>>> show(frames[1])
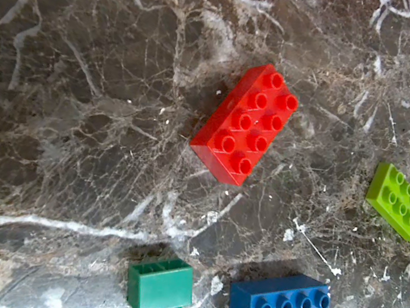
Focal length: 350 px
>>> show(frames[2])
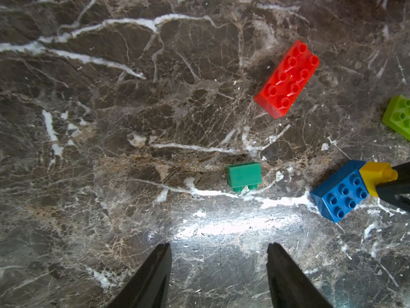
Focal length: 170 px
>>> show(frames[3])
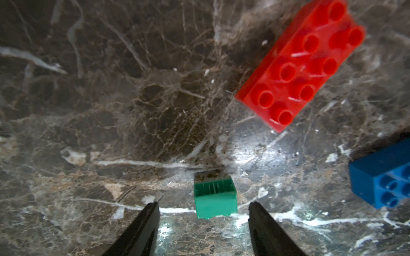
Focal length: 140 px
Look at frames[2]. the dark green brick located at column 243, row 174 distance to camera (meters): 0.16
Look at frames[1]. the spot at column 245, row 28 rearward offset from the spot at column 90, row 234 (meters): 0.05
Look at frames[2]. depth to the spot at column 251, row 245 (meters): 0.18
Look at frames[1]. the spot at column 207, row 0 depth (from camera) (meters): 0.21
